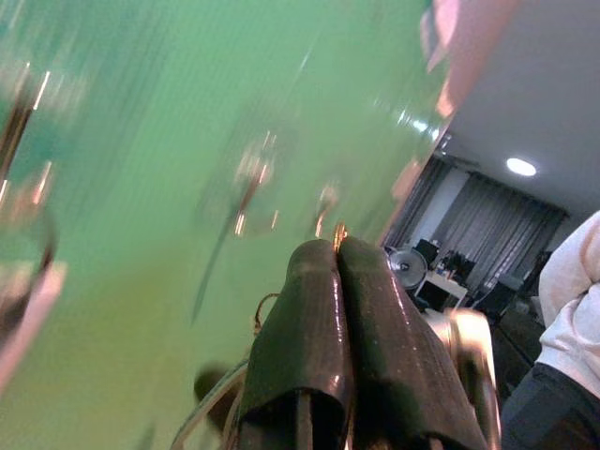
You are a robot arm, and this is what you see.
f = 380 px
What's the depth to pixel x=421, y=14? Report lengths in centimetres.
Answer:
21.1
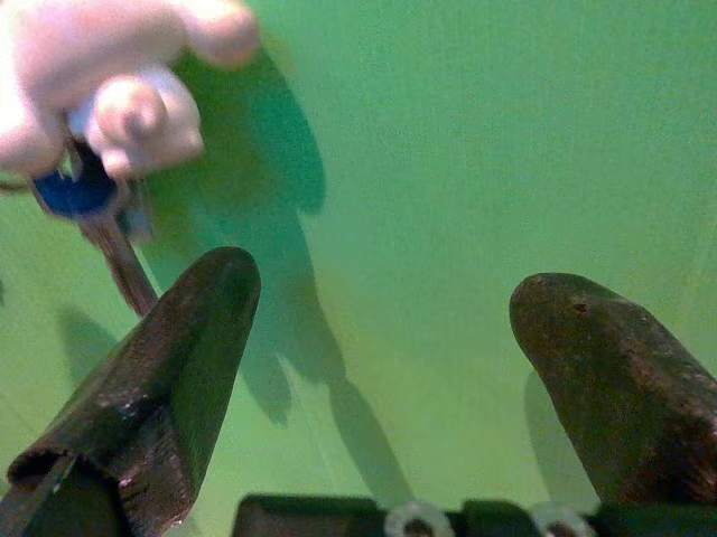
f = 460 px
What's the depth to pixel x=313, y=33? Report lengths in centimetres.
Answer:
9.6
